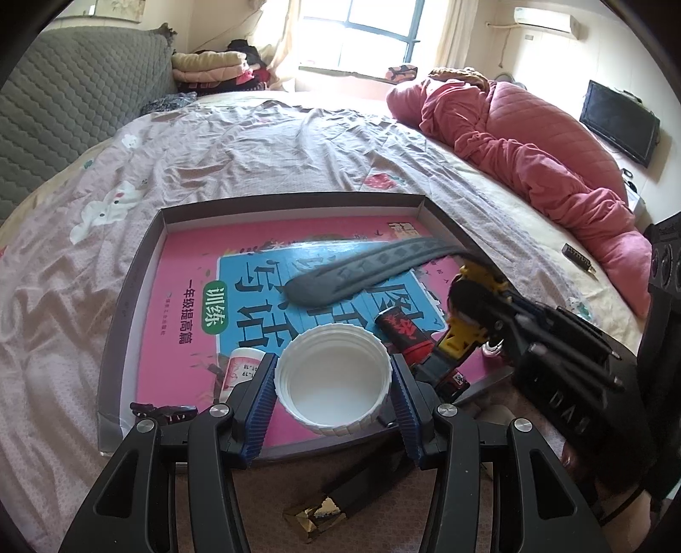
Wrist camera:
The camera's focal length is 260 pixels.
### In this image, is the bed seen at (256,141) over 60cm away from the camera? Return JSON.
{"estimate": false}

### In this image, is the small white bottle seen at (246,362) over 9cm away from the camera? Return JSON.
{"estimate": true}

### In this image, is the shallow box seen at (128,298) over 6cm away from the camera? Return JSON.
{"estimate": true}

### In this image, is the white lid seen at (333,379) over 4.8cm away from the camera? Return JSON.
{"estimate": true}

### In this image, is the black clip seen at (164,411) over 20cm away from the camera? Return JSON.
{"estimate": false}

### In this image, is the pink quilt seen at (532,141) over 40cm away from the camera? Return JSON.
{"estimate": true}

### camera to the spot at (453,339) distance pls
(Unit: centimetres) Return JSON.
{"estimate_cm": 13.9}

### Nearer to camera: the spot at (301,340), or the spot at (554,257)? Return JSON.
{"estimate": "spot at (301,340)"}

